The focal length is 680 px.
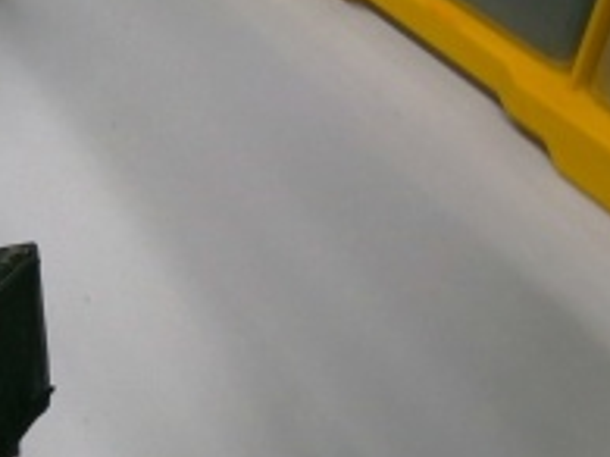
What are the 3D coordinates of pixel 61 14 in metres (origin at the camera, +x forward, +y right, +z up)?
(0.292, -0.106, 0.093)

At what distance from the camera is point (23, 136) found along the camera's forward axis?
249mm

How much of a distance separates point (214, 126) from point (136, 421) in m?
0.11

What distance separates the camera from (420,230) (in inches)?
8.60

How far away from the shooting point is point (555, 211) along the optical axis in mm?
222

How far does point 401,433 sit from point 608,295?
0.08 meters

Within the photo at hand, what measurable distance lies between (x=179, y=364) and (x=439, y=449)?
0.244ft

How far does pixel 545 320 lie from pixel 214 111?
137 mm

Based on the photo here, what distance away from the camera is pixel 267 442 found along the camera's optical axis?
17.9 centimetres

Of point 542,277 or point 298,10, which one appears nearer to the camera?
point 542,277

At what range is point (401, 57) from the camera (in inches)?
10.53

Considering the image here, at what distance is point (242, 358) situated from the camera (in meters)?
0.19

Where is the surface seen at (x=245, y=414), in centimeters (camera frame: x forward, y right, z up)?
(18.4, -1.6, -5.0)

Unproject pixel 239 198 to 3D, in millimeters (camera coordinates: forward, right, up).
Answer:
(227, -22, 10)

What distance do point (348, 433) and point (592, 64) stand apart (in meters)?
0.14

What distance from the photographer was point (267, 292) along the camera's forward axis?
206mm

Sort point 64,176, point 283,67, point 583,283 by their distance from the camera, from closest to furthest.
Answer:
point 583,283 < point 64,176 < point 283,67

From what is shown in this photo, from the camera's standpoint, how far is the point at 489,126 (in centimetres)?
24.5

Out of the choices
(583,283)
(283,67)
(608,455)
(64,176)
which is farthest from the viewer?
(283,67)

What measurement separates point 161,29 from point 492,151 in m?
0.14

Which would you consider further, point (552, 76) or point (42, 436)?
point (552, 76)

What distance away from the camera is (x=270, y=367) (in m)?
0.19

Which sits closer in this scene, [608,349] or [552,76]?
[608,349]
